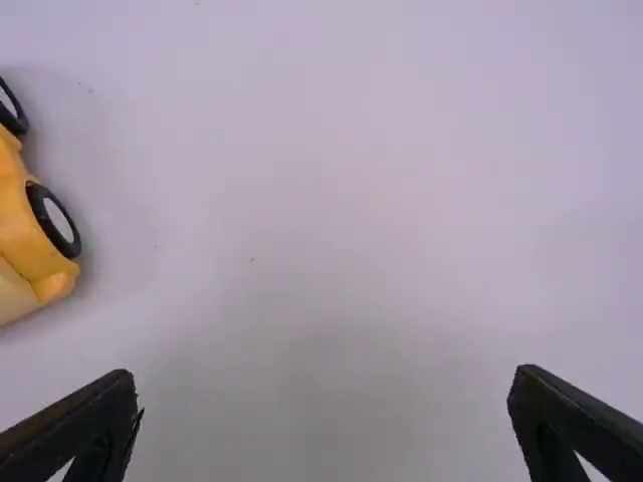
Tell me the sideways offset of the yellow car at x=30, y=231 relative to the end effector. A rough figure will do. Answer: left: 9 centimeters
For pointing straight at the yellow car at x=30, y=231, is the needed shift up or down in the camera frame? Answer: up
Along the approach axis only, how far from the fingertips to the yellow car at x=30, y=231? A rough figure will do. Answer: approximately 3 centimeters
